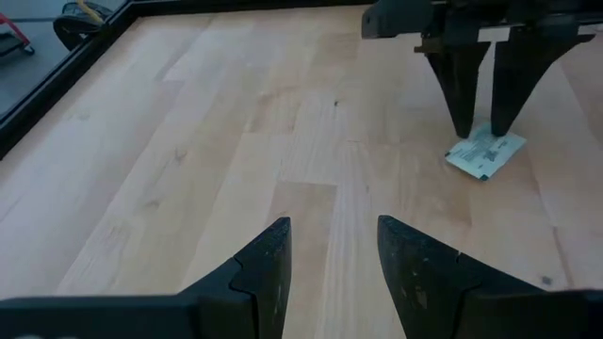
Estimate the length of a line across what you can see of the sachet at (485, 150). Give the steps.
Actual span ≈ 3.4 cm
Edge pixels: (470, 134), (501, 166)
Span in pixels = √((501 - 470)² + (166 - 134)²) = 45 px
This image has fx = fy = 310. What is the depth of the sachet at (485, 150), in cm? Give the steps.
Depth = focal length × actual span / span in pixels = 310 × 3.4 / 45 = 23.4 cm
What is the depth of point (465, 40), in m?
0.19
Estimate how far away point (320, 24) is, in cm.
38.3
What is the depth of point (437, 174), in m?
0.23
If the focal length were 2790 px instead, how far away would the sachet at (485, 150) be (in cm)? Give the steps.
Depth = focal length × actual span / span in pixels = 2790 × 3.4 / 45 = 210.8 cm
